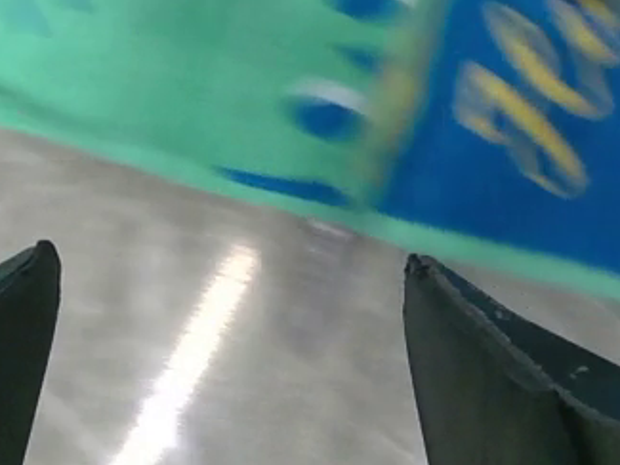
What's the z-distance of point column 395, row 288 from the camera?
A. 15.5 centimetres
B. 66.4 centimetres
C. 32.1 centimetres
C
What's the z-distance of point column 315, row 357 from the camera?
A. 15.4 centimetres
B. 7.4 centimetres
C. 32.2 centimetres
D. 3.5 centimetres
C
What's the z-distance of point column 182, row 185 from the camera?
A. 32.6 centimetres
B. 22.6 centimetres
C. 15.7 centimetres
A
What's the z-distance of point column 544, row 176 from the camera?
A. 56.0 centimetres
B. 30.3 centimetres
B
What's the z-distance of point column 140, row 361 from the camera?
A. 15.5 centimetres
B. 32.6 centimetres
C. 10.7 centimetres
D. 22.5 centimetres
B
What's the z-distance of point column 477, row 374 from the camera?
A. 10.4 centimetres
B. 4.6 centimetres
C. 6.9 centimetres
A
